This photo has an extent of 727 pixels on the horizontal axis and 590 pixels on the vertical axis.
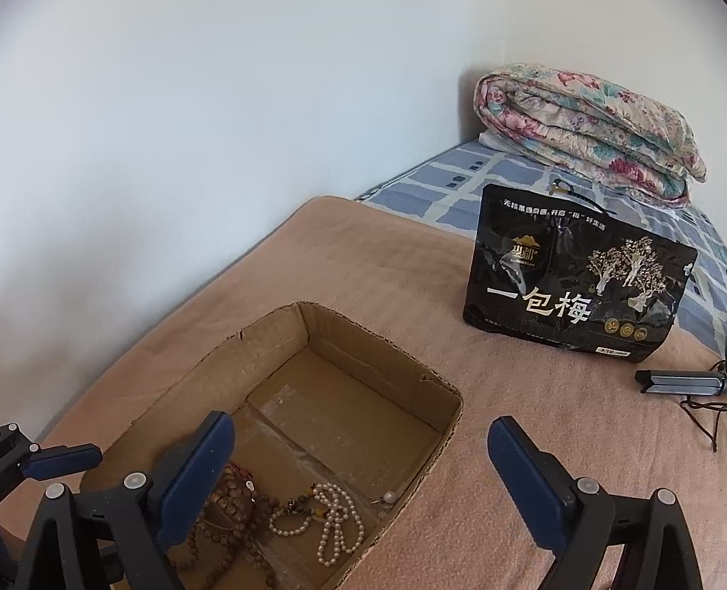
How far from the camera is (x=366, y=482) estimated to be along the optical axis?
0.207 meters

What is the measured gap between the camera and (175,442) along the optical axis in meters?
0.211

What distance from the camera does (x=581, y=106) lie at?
626 mm

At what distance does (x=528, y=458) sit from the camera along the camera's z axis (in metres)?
0.078

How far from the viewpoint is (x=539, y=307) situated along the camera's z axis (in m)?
0.282

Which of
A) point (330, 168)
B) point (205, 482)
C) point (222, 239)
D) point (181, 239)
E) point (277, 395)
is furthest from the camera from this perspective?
point (330, 168)

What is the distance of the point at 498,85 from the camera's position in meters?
0.723

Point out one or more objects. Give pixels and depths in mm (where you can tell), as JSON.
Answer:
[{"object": "open cardboard box", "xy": [271, 330], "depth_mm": 267}, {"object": "folded floral quilt", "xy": [588, 119], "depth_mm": 646}, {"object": "black snack bag", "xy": [577, 283], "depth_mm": 258}, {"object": "white pearl strand", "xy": [337, 520]}, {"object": "single pearl earring", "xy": [390, 497], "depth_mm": 193}, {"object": "brown wooden bead necklace", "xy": [229, 546]}]

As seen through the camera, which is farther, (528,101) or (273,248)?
(528,101)

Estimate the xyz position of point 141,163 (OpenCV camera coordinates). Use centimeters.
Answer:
(-24.0, -15.0, 27.2)

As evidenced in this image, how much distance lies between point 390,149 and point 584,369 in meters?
0.567

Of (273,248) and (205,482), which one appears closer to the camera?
(205,482)

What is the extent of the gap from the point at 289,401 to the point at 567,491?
235 millimetres

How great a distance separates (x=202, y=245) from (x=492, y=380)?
0.377 m

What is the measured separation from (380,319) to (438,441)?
0.146m

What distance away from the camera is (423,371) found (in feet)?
0.707

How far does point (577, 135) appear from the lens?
0.694m

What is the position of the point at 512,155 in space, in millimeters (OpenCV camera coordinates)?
(443, -425, 834)
